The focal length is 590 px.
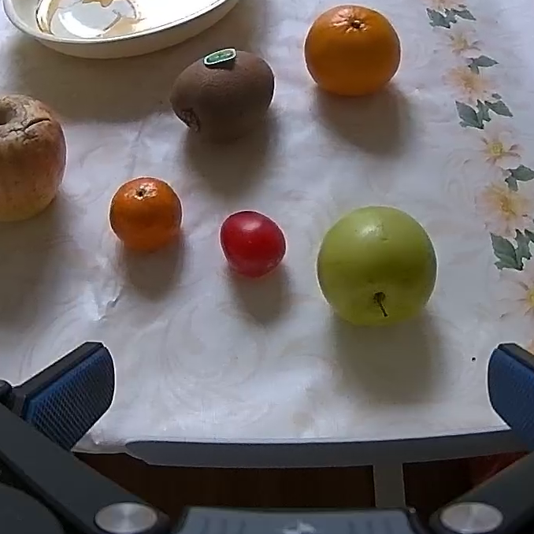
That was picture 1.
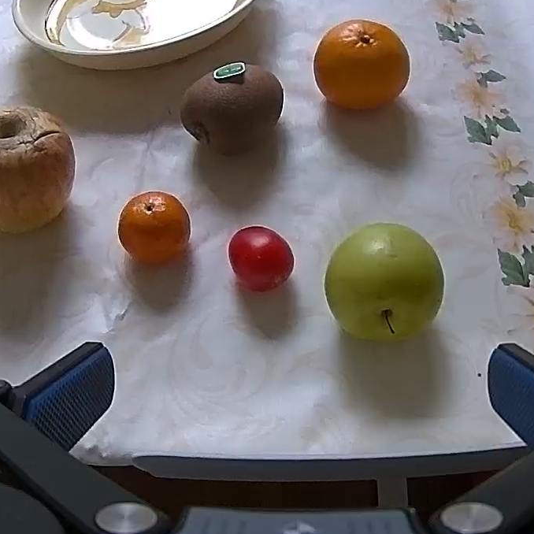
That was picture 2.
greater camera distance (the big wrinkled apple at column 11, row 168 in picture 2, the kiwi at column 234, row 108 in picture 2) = kiwi
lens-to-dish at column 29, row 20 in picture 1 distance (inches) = 15
